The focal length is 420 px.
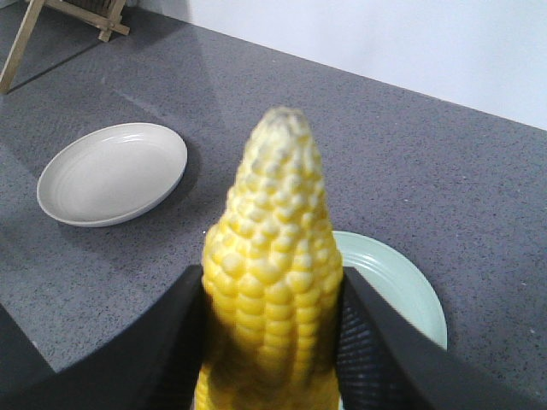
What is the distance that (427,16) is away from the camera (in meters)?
0.582

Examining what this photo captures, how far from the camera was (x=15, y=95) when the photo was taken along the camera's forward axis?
0.800 meters

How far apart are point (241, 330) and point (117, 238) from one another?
45.9 centimetres

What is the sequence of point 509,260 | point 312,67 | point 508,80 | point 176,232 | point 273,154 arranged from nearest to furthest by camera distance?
point 273,154 < point 509,260 < point 176,232 < point 508,80 < point 312,67

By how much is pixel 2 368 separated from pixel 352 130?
50.7 cm

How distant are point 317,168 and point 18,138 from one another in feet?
2.436

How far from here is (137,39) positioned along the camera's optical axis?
0.911 metres

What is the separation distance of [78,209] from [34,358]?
0.634ft

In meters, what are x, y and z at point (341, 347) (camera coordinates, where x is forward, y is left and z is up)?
(0.106, -0.017, -0.039)

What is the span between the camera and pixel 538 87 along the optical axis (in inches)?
21.39

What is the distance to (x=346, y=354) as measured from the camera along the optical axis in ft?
0.332

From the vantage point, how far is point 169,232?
20.41 inches

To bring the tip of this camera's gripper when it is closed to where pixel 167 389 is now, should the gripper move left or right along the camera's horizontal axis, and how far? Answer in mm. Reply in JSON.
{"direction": "left", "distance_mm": 18}

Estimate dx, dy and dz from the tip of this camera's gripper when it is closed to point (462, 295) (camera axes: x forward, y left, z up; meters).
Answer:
(0.298, -0.186, -0.074)

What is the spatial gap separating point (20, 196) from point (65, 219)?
128mm

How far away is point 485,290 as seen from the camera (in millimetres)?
420

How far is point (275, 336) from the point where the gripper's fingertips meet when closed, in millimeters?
20

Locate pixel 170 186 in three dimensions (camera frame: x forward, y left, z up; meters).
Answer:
(0.542, 0.132, 0.005)

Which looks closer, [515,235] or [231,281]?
[231,281]

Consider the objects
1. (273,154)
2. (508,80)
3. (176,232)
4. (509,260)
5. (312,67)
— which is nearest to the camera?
(273,154)

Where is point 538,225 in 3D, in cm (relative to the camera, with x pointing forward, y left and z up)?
(46.6, -29.0, -3.9)

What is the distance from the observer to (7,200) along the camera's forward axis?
23.51 inches

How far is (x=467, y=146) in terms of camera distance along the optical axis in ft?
1.858

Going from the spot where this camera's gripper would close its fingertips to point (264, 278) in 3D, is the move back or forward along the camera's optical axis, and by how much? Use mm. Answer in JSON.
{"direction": "back", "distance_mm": 23}

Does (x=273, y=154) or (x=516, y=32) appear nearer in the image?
(x=273, y=154)

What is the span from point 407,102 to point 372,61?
95mm

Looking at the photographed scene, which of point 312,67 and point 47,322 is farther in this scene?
point 312,67
